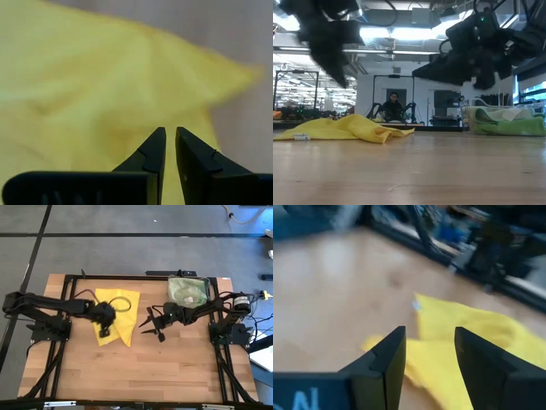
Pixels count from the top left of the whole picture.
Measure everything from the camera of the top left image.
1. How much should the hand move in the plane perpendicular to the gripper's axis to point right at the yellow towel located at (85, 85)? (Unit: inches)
left by 3.6 inches / up by 0.1 inches
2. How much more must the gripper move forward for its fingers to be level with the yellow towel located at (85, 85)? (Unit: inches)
4.5 inches
